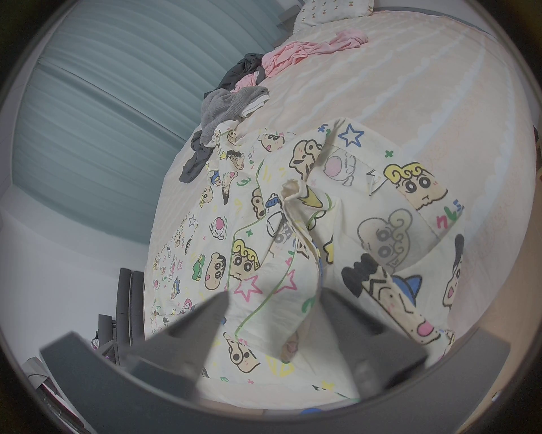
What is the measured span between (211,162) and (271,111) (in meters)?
0.17

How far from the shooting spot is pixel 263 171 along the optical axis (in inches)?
6.94

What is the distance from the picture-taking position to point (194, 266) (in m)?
0.23

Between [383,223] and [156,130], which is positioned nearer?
[383,223]

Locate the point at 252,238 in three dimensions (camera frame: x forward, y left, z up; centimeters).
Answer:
(16.1, 2.0, -2.4)

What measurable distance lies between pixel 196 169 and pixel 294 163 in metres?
0.37

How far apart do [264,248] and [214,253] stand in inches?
4.05

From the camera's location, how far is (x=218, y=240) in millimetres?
219

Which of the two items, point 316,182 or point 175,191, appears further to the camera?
point 175,191

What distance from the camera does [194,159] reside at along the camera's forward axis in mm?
394

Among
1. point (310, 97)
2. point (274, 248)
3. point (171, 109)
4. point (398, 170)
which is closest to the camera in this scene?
point (398, 170)

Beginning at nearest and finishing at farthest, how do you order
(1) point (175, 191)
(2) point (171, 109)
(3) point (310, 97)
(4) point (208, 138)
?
(3) point (310, 97), (4) point (208, 138), (1) point (175, 191), (2) point (171, 109)

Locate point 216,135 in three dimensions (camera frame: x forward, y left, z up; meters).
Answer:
(0.276, 0.115, 0.172)

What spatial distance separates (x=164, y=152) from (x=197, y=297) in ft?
5.20

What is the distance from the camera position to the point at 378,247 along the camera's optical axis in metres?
0.09

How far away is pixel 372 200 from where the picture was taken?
0.10 metres

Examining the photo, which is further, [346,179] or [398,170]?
[346,179]

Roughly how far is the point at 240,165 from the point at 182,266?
0.794ft

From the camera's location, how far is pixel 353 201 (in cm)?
10.8

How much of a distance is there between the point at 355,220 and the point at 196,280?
24.4 centimetres

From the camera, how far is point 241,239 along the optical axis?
162mm

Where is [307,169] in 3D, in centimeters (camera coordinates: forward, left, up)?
(13.7, -3.6, 4.6)

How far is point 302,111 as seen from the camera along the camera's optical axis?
202 millimetres
